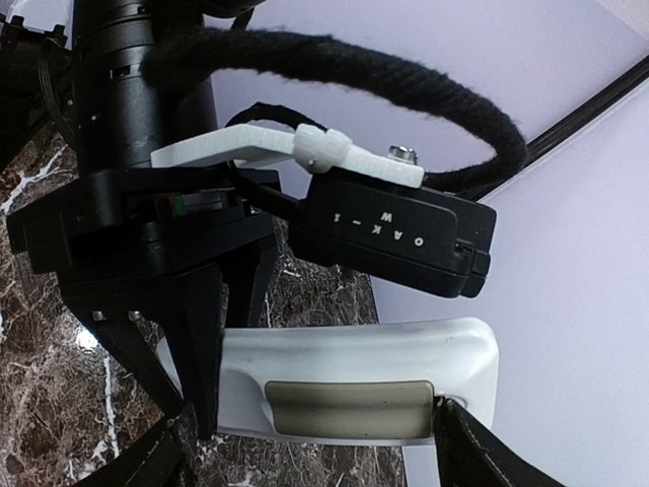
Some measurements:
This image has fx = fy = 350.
### distance from camera to the point at column 392, row 269?
3.2 inches

### Is it the point at column 93, row 341 or the point at column 347, row 194 that's closer to the camera?
the point at column 347, row 194

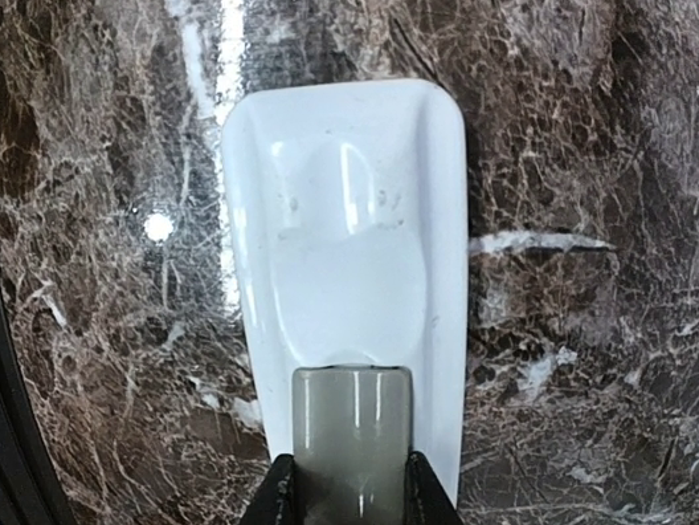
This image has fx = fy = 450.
### distance from camera to the point at column 460, row 301?
3.5 inches

### Is it the point at column 171, row 66 or the point at column 119, row 314 that's closer to the camera?
the point at column 171, row 66

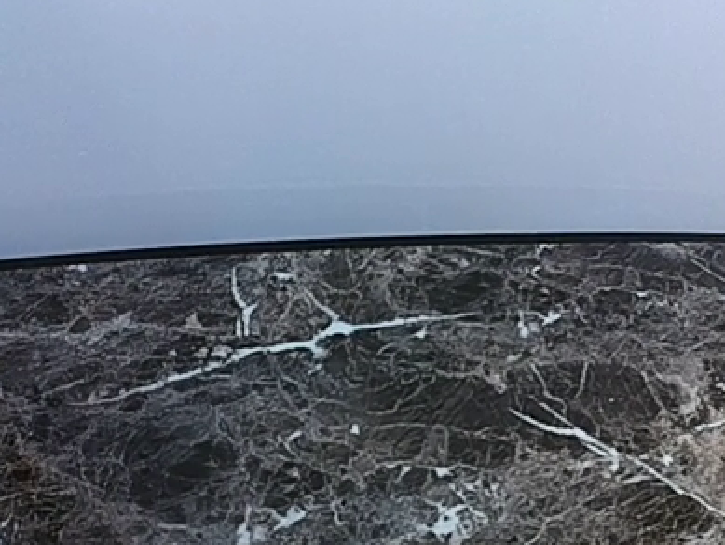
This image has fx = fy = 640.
### distance from camera to the point at column 254, row 25?
16.4 inches

### Is it the point at column 84, row 256 or the point at column 205, row 392 that's closer to the camera?
the point at column 205, row 392

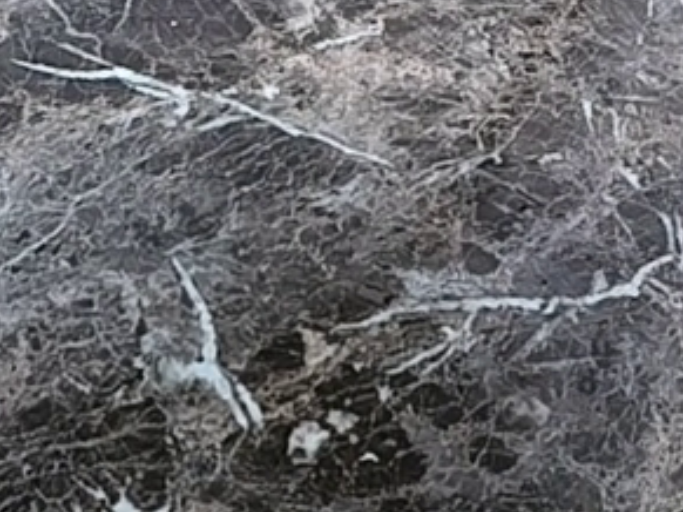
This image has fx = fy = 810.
### distance from camera to the point at column 34, row 88?
12.7 inches

### Is it the point at column 590, row 313 or the point at column 238, row 315 that's closer to the camera?
the point at column 238, row 315

